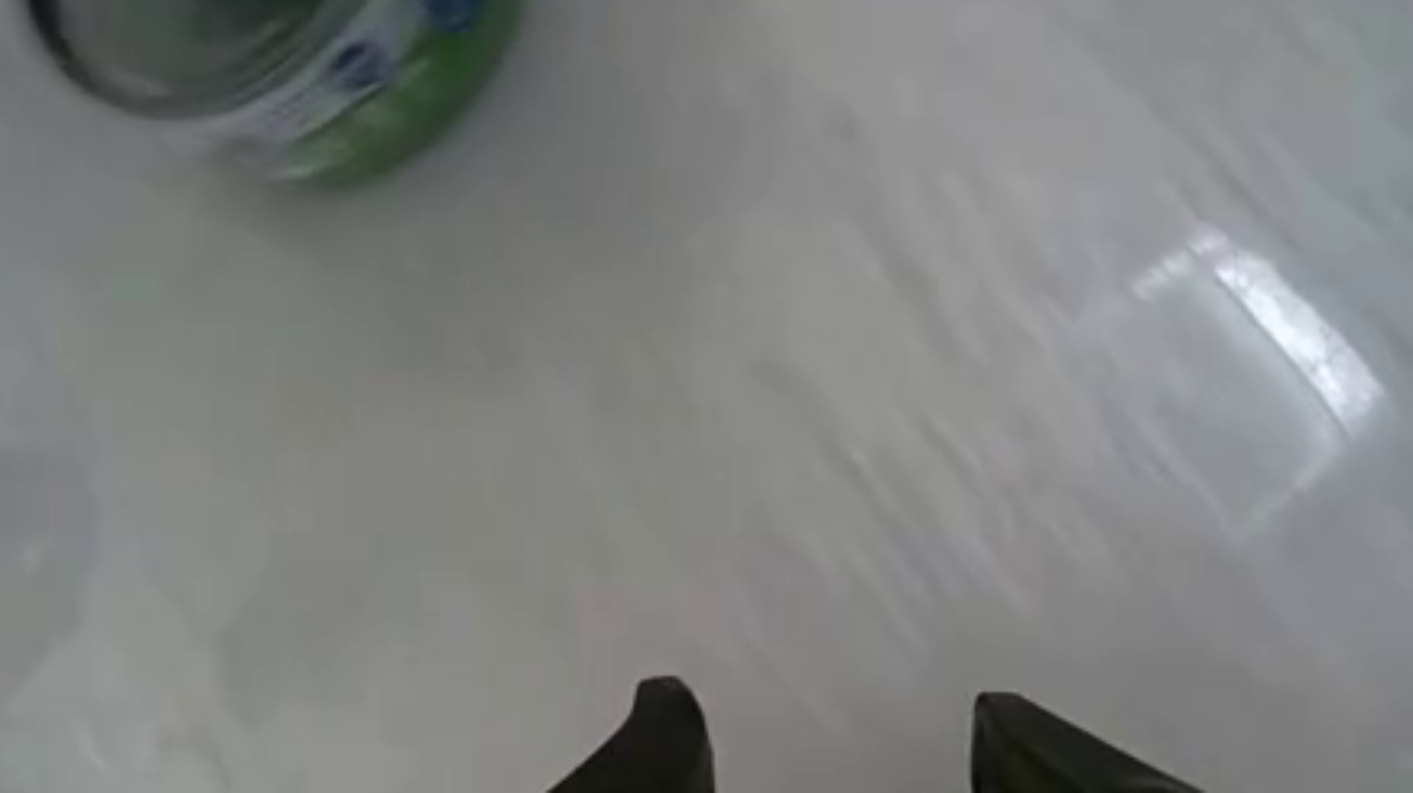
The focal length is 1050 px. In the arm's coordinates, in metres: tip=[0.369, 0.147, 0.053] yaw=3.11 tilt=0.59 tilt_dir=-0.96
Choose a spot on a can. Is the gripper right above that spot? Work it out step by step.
Can: pixel (300, 63)
Going straight down, the gripper lands at: (946, 703)
Offset right in the picture ≈ -0.102 m
Offset up in the picture ≈ 0.108 m
Picture right, in the arm's axes = (cos(yaw), sin(yaw)) = (cos(3.11), sin(3.11)) = (-1.000, 0.032)
Picture up, in the arm's axes = (-sin(yaw), cos(yaw)) = (-0.032, -1.000)
Move = offset right × picture right + offset up × picture up = -0.102 × (-1.000, 0.032) + 0.108 × (-0.032, -1.000) = (0.099, -0.111) m
Target = tip + move = (0.369, 0.147) + (0.099, -0.111) = (0.468, 0.036) m
Length of the move = √(0.099² + (-0.111)²) = 0.149 m
Lined up (within 0.02 m)? 0.149 ≥ 0.02, so no
